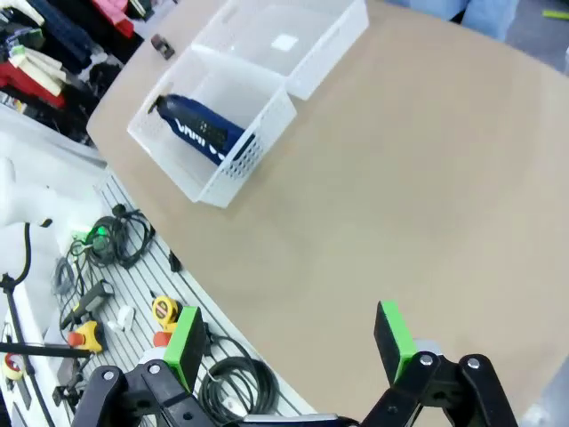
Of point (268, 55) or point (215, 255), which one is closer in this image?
point (215, 255)

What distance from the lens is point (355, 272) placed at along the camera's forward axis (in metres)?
0.396

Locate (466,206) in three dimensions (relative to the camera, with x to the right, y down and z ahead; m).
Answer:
(0.223, -0.016, 0.355)

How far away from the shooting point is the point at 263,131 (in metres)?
0.461

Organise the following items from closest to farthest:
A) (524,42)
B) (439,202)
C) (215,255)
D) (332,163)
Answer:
1. (439,202)
2. (332,163)
3. (215,255)
4. (524,42)

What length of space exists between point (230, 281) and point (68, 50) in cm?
179.8

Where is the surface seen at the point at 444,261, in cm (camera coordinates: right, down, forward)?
(19.0, 4.9, 35.1)

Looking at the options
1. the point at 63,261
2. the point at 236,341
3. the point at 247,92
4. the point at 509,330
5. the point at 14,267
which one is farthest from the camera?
the point at 14,267

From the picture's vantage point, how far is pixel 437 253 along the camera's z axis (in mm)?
357

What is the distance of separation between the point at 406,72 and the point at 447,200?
21.2 cm

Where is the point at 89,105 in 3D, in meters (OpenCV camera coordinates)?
(-1.752, -1.022, 2.406)

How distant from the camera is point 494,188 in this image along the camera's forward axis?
13.51 inches

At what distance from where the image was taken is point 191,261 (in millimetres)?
512

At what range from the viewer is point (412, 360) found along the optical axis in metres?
0.094

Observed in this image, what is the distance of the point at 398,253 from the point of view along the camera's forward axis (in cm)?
37.8

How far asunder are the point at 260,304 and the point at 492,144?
385 millimetres

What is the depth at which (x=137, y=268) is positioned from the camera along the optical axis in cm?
76.4

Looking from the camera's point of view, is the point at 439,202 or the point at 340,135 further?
the point at 340,135

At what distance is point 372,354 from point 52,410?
3.274ft

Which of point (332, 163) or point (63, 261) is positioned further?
point (63, 261)

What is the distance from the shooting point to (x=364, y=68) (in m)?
0.467

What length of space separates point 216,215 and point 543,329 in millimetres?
495

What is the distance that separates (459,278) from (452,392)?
0.960ft
